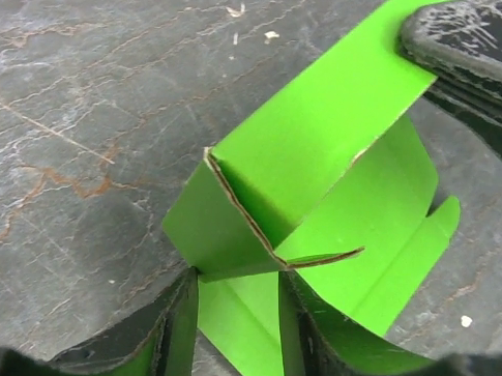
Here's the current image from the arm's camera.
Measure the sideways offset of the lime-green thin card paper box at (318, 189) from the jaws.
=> Right: 17 millimetres
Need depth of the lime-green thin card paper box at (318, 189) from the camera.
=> Around 82 millimetres
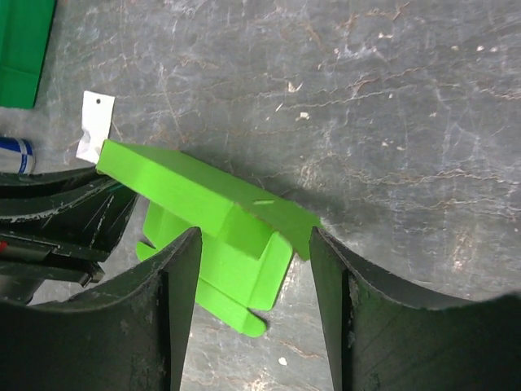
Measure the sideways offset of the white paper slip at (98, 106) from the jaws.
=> Left: 177 millimetres
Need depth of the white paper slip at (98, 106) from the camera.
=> Around 359 millimetres
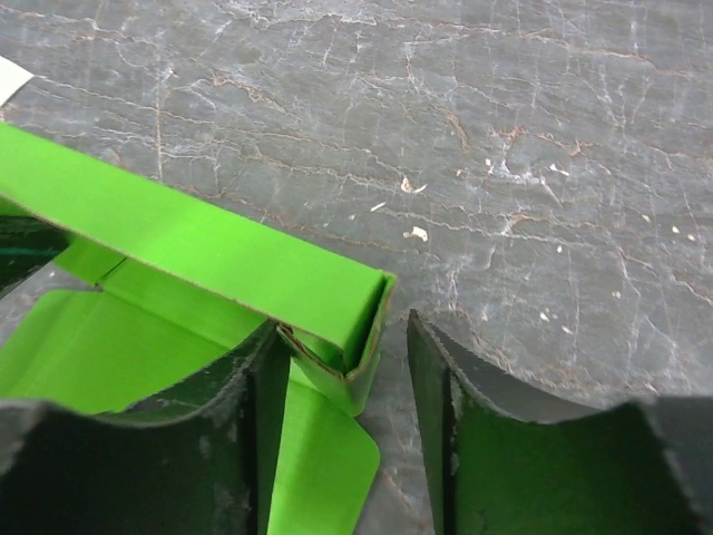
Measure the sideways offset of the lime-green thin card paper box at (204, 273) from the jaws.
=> Left: 34 millimetres
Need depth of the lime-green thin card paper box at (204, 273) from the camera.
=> Around 105 millimetres
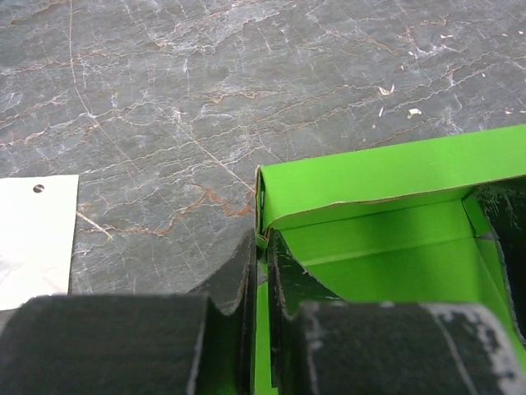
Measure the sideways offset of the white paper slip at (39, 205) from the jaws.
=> Left: 136 millimetres
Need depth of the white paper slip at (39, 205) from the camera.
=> Around 193 millimetres
